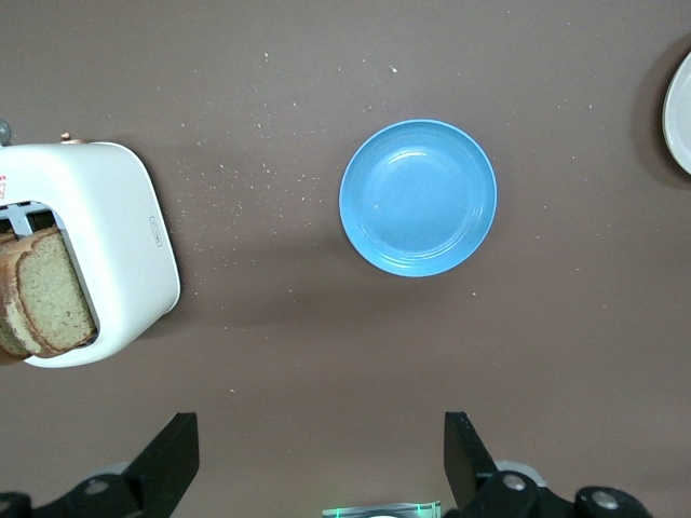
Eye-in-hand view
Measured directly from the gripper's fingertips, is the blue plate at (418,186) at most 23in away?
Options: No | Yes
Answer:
Yes
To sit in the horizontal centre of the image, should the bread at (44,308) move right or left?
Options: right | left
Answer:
right
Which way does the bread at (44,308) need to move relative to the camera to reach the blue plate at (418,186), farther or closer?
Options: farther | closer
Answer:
farther
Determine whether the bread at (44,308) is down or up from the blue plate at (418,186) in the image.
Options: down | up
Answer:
down
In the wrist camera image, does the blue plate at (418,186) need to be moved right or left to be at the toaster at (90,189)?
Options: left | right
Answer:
left
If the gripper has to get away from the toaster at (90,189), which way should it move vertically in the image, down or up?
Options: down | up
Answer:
down
